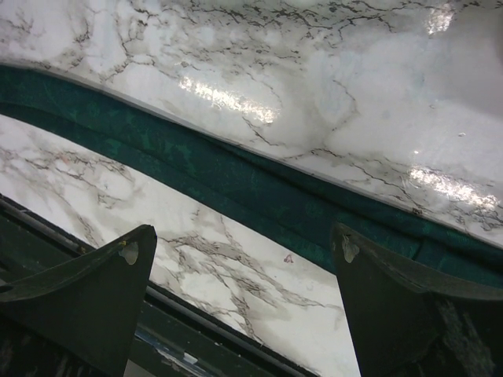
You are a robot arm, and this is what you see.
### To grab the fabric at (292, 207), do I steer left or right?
right

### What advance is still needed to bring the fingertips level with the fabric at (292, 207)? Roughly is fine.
about 4 cm

